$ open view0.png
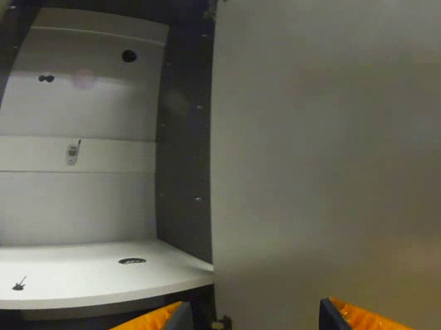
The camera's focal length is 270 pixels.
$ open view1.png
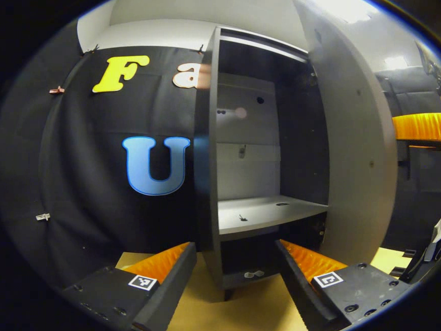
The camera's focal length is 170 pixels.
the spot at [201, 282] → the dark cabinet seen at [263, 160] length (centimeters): 63
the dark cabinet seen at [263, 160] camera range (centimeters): 68
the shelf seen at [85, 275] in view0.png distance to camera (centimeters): 31
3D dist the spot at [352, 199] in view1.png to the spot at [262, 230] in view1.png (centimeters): 44
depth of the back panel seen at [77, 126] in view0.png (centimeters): 51
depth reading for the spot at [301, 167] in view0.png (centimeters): 24
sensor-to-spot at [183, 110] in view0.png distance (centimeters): 48
